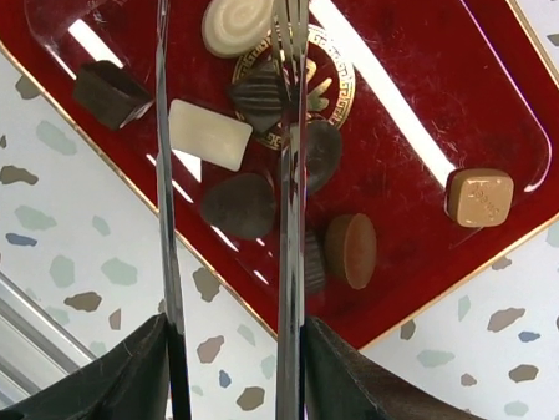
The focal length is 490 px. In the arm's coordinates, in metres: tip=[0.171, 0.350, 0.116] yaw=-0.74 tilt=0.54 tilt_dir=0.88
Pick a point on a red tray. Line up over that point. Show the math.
Red tray: pixel (442, 24)
Spot straight below the gripper: (243, 245)
Offset right in the picture ≈ 0.085 m
Offset up in the picture ≈ 0.097 m
Picture right, in the arm's axes = (cos(yaw), sin(yaw)) = (cos(-0.74), sin(-0.74)) = (0.738, -0.674)
Picture up, in the arm's axes = (-sin(yaw), cos(yaw)) = (0.674, 0.738)
Move = offset right * picture right + offset up * picture up = 0.085 * (0.738, -0.674) + 0.097 * (0.674, 0.738) = (0.128, 0.014) m
Goal = tip + move = (0.171, 0.350) + (0.128, 0.014) = (0.299, 0.364) m
Distance to move = sqrt(0.128^2 + 0.014^2) = 0.129 m
Lined up before moving (within 0.02 m)? 0.129 >= 0.02, so no
